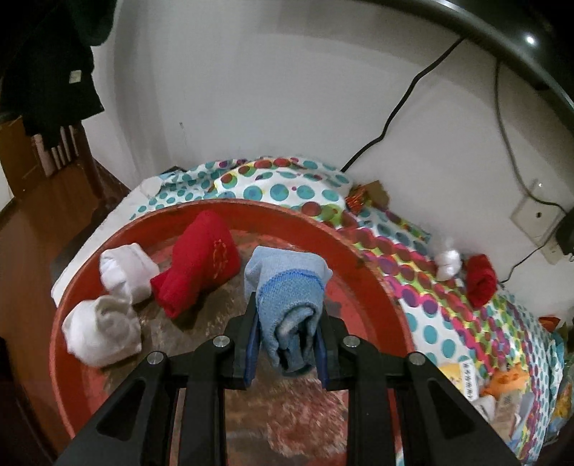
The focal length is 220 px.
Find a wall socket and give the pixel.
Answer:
(534, 214)

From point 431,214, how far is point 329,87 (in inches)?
10.27

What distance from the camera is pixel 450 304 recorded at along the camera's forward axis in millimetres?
234

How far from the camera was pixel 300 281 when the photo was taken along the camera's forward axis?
0.298 feet

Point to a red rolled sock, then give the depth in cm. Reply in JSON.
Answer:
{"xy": [199, 263], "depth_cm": 17.1}

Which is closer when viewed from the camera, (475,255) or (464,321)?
(464,321)

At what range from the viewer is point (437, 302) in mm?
233

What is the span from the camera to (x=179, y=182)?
48.7 centimetres

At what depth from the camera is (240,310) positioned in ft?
0.647

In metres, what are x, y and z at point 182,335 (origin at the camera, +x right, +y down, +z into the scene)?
(-0.093, 0.082, 0.170)

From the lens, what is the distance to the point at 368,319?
0.664 ft

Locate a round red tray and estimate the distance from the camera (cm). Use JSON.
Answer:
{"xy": [374, 274], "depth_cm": 20.1}

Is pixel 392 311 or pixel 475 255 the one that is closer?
pixel 392 311

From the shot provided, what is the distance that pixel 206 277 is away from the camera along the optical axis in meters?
0.180

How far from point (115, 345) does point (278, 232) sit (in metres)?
0.204

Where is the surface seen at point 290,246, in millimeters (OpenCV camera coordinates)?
(5, 4, 256)

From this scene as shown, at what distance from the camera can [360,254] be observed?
8.44 inches

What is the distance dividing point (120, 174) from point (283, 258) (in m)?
1.402

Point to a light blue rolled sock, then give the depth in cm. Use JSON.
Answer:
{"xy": [287, 286], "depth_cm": 9.0}

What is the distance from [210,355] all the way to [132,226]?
0.638 ft
